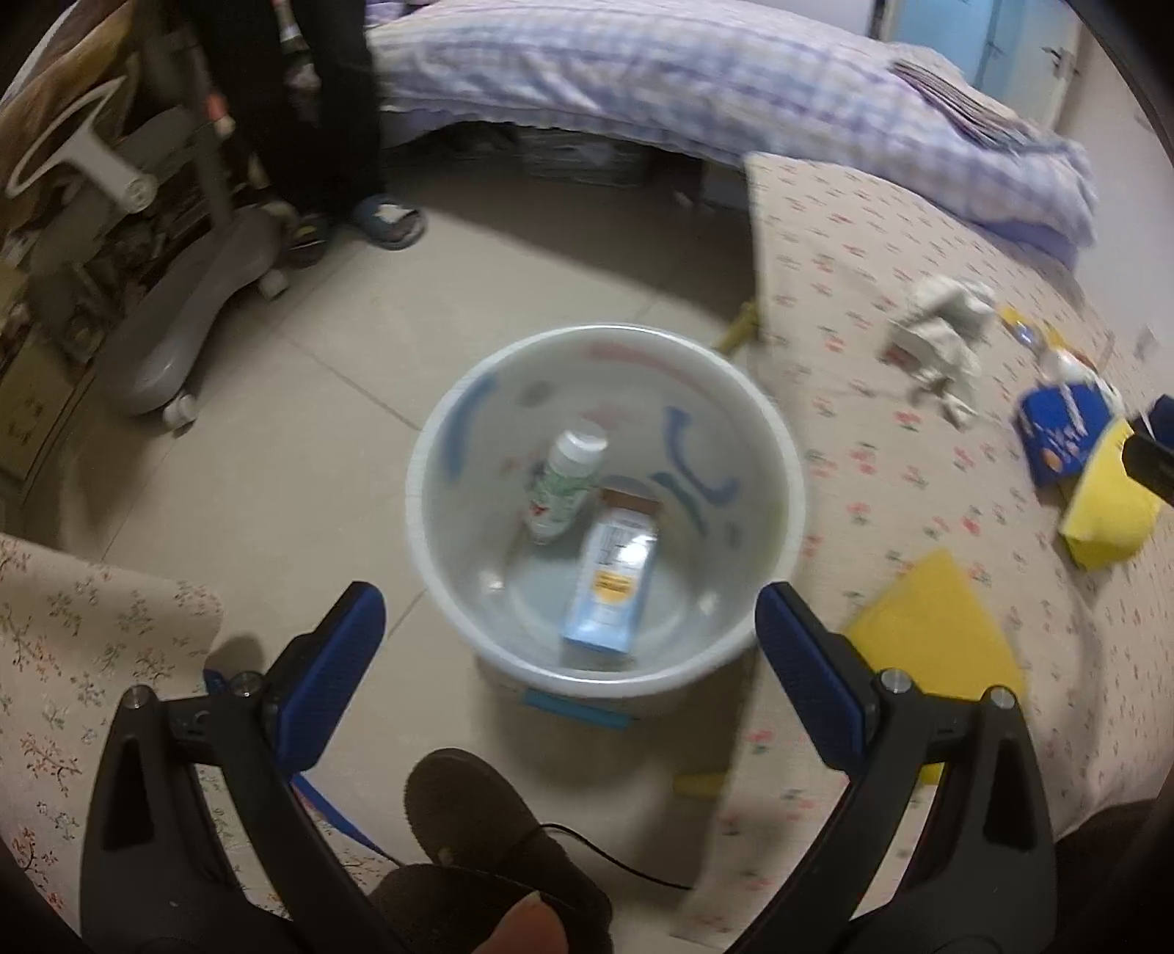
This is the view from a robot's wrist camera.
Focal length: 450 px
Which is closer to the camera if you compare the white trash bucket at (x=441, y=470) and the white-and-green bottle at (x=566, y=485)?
The white trash bucket.
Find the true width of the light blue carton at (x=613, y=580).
4.9 centimeters.
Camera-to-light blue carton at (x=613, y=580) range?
31.3 centimeters.
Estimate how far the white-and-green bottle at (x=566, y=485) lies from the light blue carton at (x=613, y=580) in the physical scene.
7.6 centimeters.
